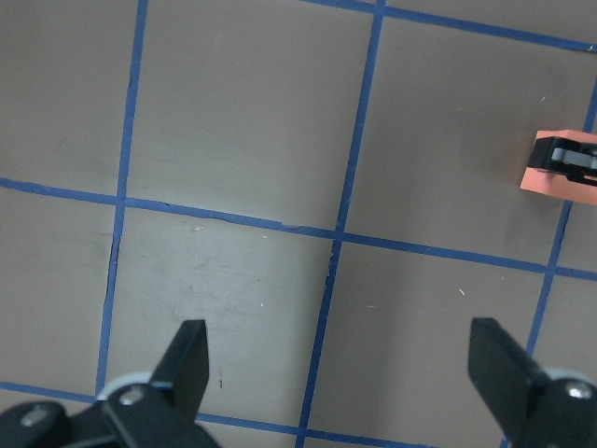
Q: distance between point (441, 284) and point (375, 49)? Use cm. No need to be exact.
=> 26 cm
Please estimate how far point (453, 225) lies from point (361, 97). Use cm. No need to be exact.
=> 17 cm
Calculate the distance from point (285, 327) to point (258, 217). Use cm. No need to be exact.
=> 13 cm
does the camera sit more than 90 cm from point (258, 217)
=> Nope
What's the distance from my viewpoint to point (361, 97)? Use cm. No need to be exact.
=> 46 cm
